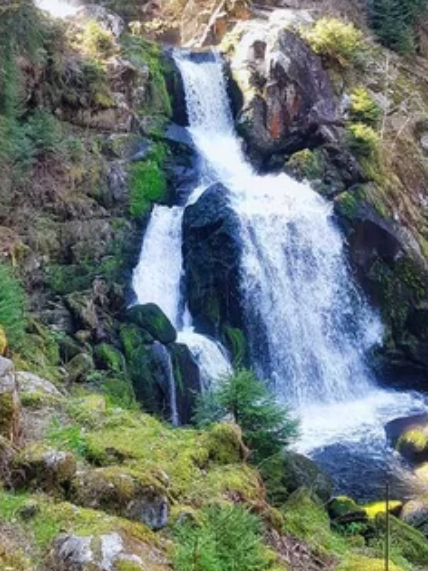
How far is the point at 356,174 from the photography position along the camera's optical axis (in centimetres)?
1968

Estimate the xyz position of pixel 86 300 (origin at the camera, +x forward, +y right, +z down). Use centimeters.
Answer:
(1511, -264, 28)

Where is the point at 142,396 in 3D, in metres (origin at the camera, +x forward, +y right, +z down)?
(14.38, -1.39, 2.08)

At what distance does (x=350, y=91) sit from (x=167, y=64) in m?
5.52

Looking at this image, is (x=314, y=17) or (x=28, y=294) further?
(x=314, y=17)

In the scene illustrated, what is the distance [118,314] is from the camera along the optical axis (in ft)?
50.9

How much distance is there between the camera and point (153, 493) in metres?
5.92

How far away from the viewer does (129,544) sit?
4773mm

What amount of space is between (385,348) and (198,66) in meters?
9.99

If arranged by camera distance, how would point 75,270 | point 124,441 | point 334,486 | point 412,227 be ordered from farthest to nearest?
1. point 412,227
2. point 75,270
3. point 334,486
4. point 124,441

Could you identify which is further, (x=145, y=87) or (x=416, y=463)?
(x=145, y=87)

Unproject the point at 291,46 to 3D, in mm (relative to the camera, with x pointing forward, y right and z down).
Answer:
(20919, 2270, -7012)

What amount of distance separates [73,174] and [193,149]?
14.3 feet

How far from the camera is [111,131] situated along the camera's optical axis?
744 inches

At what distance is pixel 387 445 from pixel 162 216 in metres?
7.25

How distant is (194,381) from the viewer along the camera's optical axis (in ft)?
50.4

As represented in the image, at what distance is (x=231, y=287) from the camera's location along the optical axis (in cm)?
1715

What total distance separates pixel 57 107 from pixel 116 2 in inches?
303

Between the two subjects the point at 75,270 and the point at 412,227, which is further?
the point at 412,227

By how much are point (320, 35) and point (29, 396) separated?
1650 cm

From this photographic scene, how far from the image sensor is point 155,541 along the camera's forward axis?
5215mm

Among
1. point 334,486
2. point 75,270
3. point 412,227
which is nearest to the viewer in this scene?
point 334,486

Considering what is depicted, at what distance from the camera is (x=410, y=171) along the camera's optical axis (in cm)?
2111
